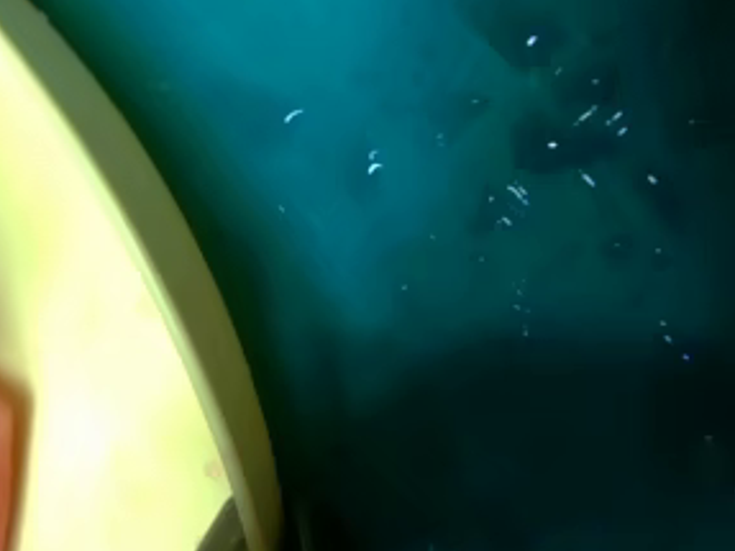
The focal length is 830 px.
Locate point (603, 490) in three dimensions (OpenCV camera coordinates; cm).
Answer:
(2.2, 2.1, 8.4)

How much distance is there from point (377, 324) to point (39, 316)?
0.048m

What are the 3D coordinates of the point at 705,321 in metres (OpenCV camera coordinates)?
(0.029, 0.004, 0.077)

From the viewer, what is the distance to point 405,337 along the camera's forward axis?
88mm

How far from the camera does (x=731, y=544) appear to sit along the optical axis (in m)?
0.081

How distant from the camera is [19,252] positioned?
0.105 meters

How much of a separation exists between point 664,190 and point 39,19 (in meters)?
0.069

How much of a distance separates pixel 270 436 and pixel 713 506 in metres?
0.046

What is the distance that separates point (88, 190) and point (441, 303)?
4.4 cm

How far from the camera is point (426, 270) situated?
8.5 centimetres

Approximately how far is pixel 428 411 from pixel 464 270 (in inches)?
0.63

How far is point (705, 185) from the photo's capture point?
7.4cm

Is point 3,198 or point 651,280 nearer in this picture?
point 651,280

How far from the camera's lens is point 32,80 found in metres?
0.083

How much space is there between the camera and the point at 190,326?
0.086m

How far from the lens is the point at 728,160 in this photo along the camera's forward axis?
0.072m

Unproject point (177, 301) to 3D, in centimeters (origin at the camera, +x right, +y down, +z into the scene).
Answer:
(-2.0, 0.3, 8.5)

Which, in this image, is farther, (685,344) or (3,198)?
(3,198)

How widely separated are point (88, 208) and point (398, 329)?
40 mm

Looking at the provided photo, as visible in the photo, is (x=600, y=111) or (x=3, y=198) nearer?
(x=600, y=111)

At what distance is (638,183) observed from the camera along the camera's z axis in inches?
2.97
